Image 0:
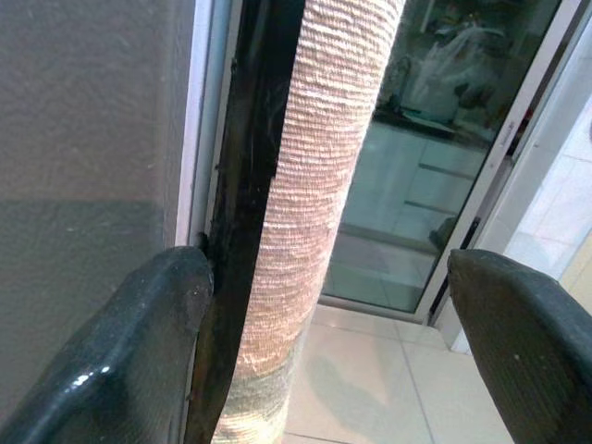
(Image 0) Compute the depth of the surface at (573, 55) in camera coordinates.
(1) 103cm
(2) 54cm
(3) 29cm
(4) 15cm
1
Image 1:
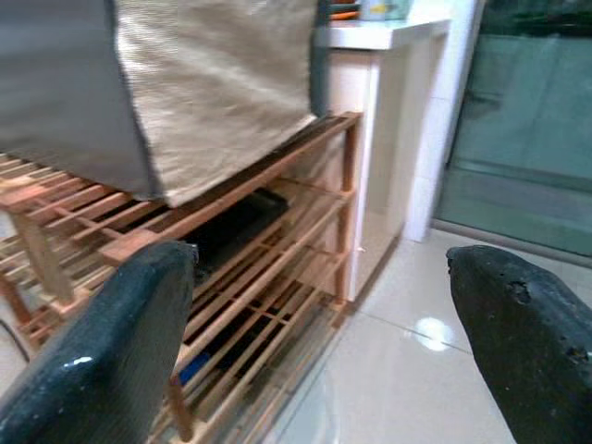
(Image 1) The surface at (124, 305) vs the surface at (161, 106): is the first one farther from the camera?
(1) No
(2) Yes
1
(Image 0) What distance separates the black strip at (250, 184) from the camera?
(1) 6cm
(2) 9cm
2
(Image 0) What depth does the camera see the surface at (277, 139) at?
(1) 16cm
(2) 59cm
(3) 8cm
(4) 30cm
3
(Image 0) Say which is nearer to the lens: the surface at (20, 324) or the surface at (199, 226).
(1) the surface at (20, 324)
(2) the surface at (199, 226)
2
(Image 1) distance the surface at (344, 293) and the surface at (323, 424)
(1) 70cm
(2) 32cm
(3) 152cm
2
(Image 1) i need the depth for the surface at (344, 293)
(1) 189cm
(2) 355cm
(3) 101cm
3
